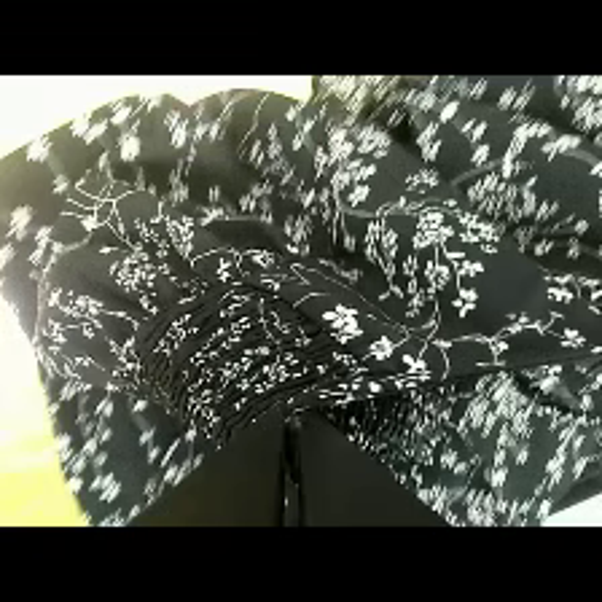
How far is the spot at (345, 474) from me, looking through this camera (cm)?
12 cm
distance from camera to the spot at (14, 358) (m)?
0.34 m
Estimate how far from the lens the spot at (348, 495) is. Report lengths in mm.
117 mm
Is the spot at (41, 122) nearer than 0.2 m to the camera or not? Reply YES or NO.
NO
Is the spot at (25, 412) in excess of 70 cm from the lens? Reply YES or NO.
NO
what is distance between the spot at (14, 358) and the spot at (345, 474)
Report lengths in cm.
26 cm
